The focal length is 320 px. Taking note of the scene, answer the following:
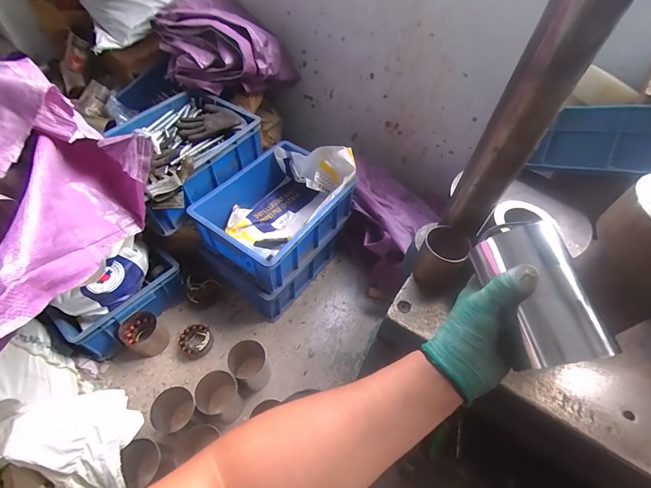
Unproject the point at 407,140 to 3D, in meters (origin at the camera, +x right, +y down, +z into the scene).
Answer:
(0.294, -0.373, 1.159)

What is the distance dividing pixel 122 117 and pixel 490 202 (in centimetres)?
124.1

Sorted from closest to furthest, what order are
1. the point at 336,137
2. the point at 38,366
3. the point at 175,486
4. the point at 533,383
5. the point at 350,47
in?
the point at 175,486, the point at 533,383, the point at 38,366, the point at 350,47, the point at 336,137

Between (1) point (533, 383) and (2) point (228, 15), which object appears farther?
(2) point (228, 15)

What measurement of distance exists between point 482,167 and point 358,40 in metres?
0.792

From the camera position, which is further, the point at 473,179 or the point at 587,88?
the point at 587,88

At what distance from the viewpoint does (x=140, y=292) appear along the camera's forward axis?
85.5cm

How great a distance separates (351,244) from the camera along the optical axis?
1132 millimetres

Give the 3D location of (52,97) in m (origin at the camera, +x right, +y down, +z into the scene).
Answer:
(-0.379, -0.203, 0.448)

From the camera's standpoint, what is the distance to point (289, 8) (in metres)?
1.080

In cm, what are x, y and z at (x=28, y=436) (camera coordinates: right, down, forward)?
(-52.6, 34.1, 57.3)

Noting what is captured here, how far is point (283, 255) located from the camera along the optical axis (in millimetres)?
785

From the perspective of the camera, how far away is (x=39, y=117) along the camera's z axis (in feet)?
1.503

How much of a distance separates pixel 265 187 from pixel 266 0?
65.6 centimetres

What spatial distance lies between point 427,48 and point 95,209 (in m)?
0.947

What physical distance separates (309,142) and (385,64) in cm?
44.6

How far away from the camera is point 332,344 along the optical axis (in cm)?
93.7

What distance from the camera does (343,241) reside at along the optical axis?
1138 millimetres

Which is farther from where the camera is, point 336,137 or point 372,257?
point 336,137

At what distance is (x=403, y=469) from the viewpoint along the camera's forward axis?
2.455 feet

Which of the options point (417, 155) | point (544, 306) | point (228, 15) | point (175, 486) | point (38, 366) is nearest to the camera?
point (175, 486)

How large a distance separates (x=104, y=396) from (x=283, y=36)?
122.1 centimetres

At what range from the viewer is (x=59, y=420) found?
625 millimetres
